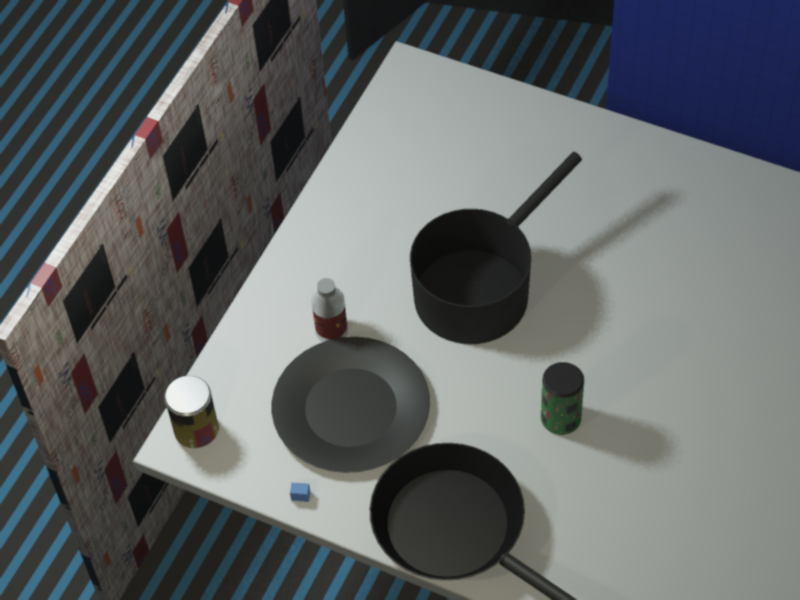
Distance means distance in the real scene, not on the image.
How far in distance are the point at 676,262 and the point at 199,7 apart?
5.817 feet

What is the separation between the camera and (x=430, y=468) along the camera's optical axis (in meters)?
2.94

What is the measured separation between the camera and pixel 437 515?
2894 mm

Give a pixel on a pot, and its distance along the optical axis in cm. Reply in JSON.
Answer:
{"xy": [476, 268], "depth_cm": 316.1}

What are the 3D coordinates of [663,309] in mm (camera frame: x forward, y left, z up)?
(3103, -441, -16)

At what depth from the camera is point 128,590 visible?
3.62 m

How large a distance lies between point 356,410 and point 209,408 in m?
0.25

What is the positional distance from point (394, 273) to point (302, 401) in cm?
29.7

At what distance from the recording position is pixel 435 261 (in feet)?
10.41

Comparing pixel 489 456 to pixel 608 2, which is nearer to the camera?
pixel 489 456

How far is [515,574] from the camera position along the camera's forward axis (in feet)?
9.16

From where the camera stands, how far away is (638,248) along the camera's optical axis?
125.06 inches

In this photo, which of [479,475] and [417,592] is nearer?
[479,475]

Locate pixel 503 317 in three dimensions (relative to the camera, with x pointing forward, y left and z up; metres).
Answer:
(3.036, -0.170, -0.029)

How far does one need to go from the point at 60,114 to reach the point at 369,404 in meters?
1.62

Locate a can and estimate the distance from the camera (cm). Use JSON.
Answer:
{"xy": [191, 411], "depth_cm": 289.6}

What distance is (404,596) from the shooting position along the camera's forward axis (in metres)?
3.59

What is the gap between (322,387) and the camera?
3037mm

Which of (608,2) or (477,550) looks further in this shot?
(608,2)
